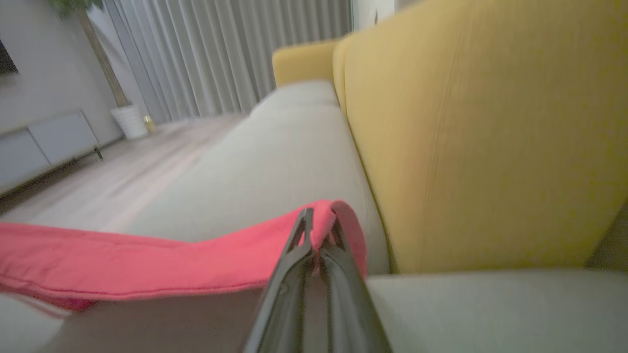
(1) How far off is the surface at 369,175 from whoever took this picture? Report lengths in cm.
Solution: Approximately 63.3 cm
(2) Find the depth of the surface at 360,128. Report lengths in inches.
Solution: Approximately 29.3 in
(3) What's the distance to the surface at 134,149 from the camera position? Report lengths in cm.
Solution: Approximately 246.8 cm
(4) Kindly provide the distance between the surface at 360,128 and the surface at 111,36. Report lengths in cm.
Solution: Approximately 389.1 cm
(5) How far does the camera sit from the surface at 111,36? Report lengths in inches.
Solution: Approximately 113.9 in
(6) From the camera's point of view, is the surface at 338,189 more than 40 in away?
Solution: Nope
